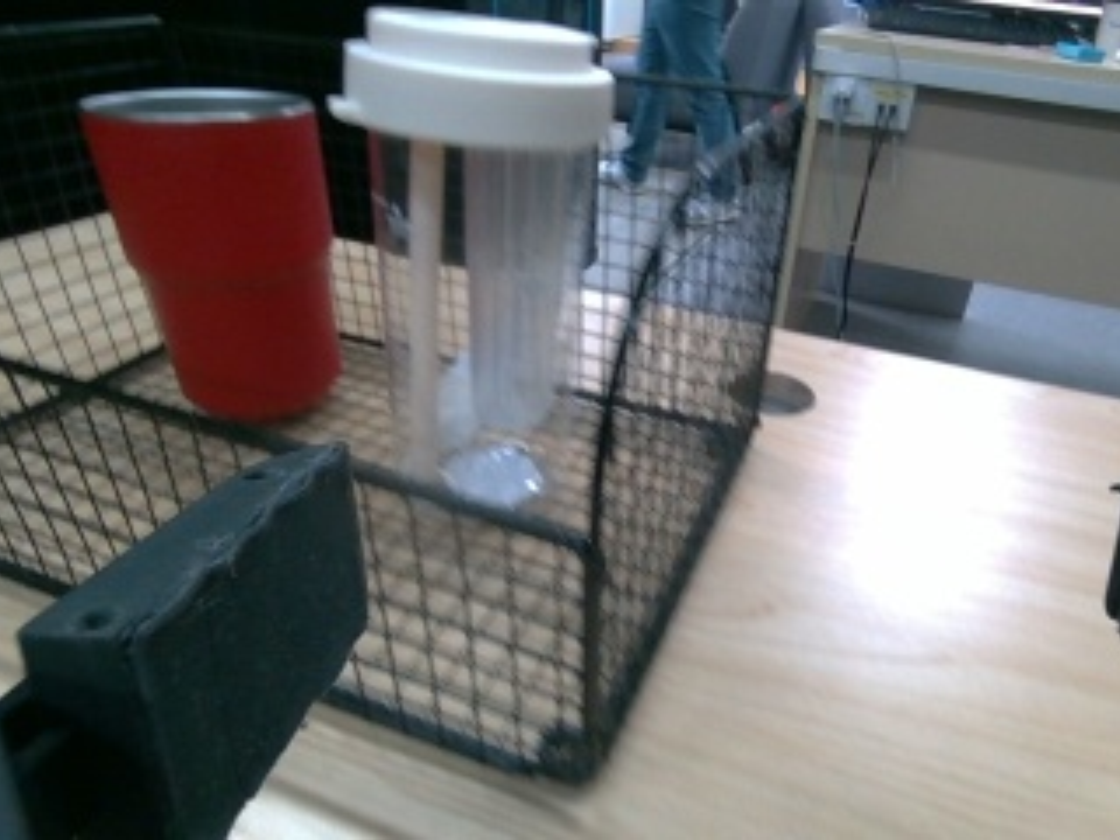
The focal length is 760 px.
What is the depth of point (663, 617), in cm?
27.4
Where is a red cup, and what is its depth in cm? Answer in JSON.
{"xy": [204, 152], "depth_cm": 28.1}
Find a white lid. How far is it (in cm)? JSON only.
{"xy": [463, 78], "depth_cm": 21.2}
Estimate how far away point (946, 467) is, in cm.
38.0
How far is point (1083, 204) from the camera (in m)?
1.434
